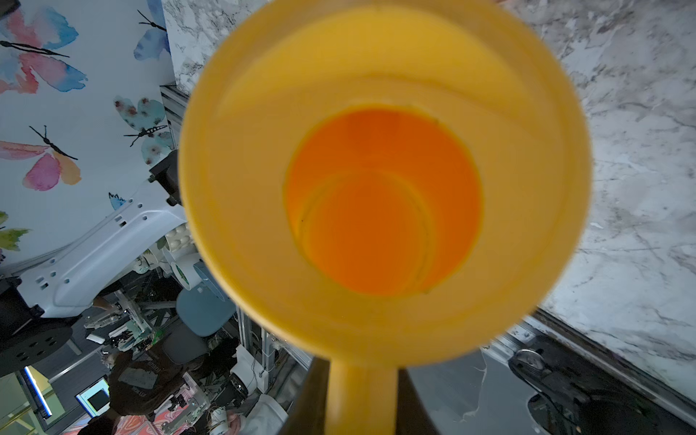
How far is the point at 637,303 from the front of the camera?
234 millimetres

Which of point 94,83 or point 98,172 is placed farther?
point 98,172

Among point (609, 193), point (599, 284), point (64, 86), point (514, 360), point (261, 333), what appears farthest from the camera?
point (261, 333)

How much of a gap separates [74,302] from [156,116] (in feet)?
1.356

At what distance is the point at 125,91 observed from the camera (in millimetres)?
505

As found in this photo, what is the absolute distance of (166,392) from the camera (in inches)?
78.53

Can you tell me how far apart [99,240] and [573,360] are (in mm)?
596

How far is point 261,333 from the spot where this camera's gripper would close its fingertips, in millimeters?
769

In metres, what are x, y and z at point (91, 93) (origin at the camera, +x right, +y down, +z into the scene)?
(-0.495, -0.220, 0.466)

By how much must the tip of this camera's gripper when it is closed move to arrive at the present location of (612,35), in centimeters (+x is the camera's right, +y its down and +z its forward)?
(18.9, -17.6, 8.5)

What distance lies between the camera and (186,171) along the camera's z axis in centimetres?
6.4

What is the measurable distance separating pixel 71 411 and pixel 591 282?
374.5 centimetres

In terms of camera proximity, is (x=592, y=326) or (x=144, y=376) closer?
(x=592, y=326)

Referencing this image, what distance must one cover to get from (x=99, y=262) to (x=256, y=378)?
2.392 feet

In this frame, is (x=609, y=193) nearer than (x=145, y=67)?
Yes

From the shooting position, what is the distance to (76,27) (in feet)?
1.368

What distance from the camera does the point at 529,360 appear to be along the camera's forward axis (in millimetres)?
302

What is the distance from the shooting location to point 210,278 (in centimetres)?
68.8

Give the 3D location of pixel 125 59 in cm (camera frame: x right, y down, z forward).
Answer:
(-44.8, -29.2, 48.5)

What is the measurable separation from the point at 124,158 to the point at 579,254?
2.670 feet

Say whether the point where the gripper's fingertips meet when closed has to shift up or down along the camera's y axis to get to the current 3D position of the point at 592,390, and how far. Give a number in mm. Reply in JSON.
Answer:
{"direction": "down", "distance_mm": 124}

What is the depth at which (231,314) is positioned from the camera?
4.690ft

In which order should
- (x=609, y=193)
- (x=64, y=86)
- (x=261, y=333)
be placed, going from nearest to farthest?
(x=609, y=193)
(x=64, y=86)
(x=261, y=333)

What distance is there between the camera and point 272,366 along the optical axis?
845mm

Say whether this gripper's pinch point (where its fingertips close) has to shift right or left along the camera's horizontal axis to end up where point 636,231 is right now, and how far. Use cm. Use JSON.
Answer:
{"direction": "right", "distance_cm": 24.8}

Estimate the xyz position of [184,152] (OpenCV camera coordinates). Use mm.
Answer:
(-44, -16, 65)

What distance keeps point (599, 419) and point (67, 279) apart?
0.643 metres
